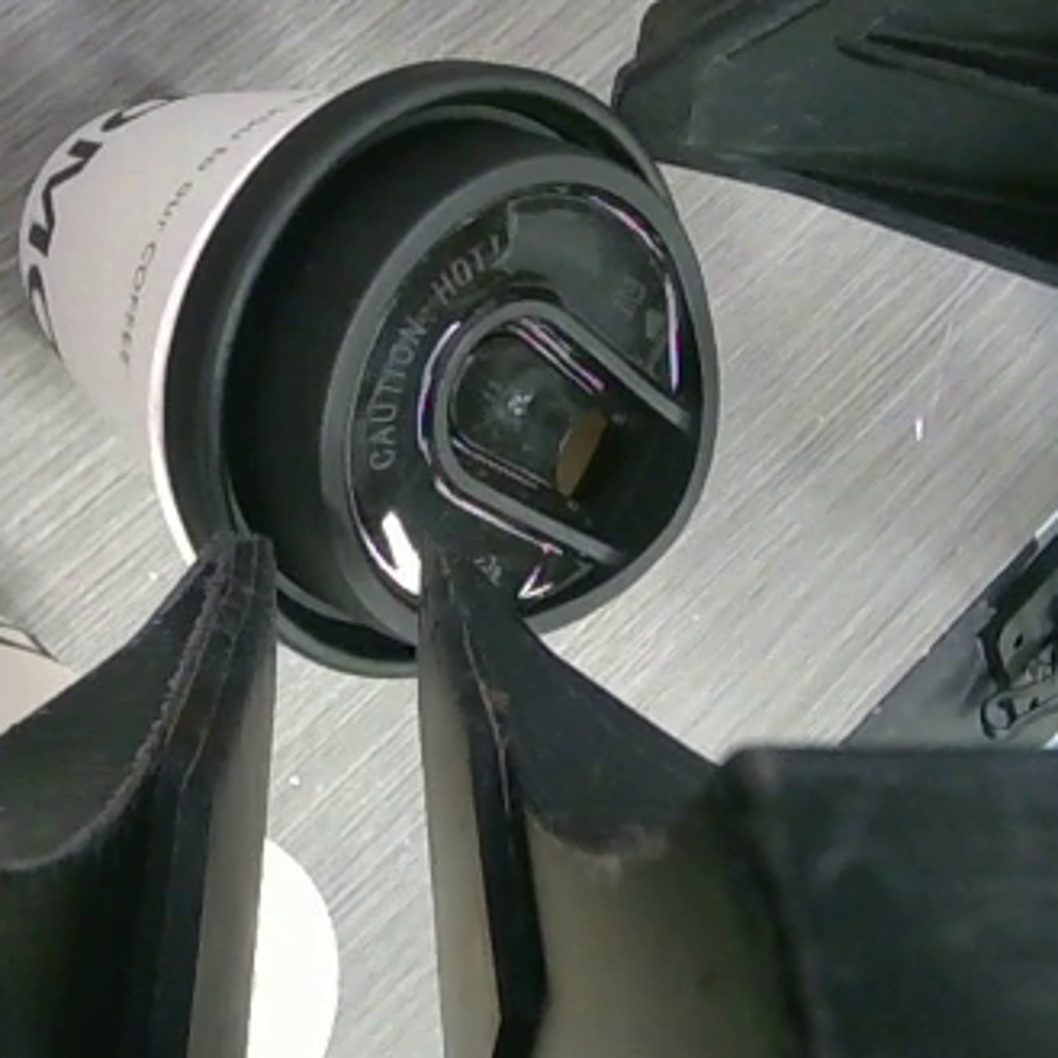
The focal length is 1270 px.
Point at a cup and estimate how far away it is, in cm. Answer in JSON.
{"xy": [390, 319], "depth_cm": 15.4}
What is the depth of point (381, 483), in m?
0.160
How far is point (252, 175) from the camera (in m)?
0.159
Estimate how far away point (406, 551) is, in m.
0.164
